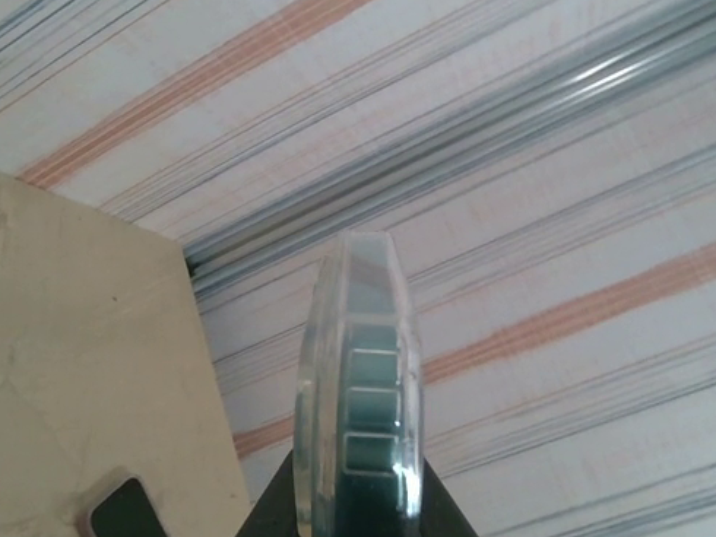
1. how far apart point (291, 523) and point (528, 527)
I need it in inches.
roughly 25.4 in
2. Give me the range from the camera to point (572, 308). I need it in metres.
The depth is 0.663 m.
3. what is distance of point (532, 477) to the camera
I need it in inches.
Maybe 25.1 in.
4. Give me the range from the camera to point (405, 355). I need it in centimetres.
Roughly 7.1 cm from the viewpoint.
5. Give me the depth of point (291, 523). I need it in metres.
Roughly 0.070 m.
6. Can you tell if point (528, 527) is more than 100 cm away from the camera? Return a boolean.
False
